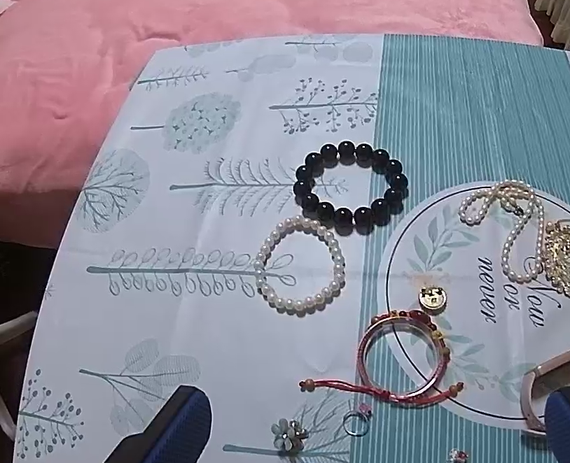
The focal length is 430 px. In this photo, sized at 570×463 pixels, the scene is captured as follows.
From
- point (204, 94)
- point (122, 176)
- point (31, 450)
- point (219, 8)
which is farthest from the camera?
point (219, 8)

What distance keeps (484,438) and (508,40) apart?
2.180ft

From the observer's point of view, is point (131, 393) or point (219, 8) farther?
point (219, 8)

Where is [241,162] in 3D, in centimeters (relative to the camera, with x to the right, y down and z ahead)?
(-4.1, -6.3, 39.2)

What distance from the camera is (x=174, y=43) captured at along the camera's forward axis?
0.77m

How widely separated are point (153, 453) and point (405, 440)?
21.2cm

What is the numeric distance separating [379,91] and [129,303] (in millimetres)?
308

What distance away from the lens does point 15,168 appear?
0.72m

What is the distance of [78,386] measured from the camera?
30.6 centimetres

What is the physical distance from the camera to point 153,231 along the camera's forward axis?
0.37m

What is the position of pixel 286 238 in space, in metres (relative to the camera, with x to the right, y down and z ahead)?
(0.001, 0.006, 0.340)

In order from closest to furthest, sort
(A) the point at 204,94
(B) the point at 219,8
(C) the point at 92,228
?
(C) the point at 92,228 < (A) the point at 204,94 < (B) the point at 219,8

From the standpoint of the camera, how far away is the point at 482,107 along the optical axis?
0.39 m

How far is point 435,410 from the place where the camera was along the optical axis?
0.823ft

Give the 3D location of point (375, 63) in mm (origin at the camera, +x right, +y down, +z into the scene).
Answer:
(92, -185, 441)

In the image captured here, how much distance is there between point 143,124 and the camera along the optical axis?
45.0cm

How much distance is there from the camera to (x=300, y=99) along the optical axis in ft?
1.40

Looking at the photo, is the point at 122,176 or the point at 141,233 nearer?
the point at 141,233

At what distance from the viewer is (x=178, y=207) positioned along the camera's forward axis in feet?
1.24

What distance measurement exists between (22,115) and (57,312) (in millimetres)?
636

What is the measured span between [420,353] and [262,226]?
159 millimetres

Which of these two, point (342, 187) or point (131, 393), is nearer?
point (131, 393)

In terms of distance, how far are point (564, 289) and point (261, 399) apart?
0.24 m
